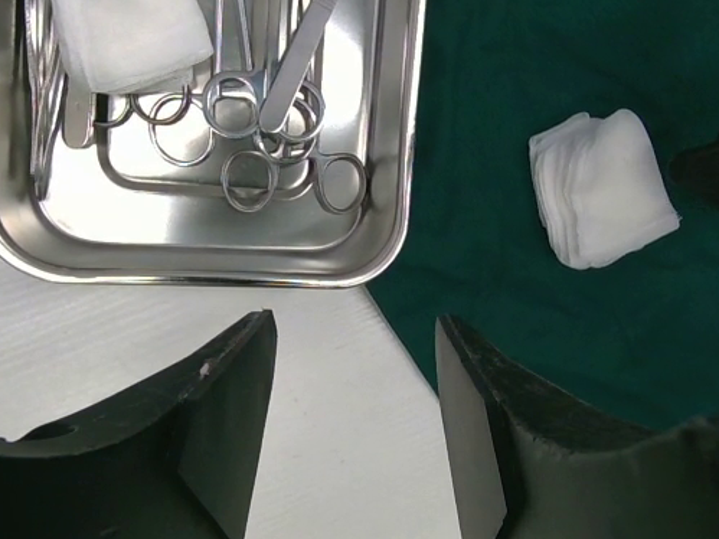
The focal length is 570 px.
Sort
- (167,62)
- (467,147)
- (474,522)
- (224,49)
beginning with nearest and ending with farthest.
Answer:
(474,522) → (167,62) → (224,49) → (467,147)

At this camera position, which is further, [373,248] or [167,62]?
[373,248]

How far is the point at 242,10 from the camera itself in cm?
24.2

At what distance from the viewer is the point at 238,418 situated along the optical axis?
11.0cm

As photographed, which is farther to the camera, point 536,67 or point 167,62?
point 536,67

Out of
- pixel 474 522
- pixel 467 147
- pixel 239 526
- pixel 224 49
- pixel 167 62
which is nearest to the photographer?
pixel 474 522

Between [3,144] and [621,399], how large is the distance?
343 mm

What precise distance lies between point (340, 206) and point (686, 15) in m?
0.227

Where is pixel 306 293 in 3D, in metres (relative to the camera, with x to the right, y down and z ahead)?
(-0.026, 0.012, 0.278)

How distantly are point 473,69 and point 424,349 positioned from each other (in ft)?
0.476

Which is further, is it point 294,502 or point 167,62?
point 294,502

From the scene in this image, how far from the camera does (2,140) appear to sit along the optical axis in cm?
21.0

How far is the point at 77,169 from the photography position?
24.2cm

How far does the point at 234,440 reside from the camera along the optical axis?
0.107 m

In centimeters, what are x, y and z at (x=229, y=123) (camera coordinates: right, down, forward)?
(-5.8, -6.5, 25.2)

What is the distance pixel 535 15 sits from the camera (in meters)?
0.283

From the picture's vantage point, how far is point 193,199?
0.841 ft

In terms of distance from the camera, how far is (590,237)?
280 millimetres

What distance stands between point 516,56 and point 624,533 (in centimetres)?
27.9

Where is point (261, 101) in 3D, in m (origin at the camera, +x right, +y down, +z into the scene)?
(-0.043, -0.075, 0.250)

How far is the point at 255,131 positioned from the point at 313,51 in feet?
0.144

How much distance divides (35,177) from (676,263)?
0.343 metres

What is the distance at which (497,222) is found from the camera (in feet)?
0.976
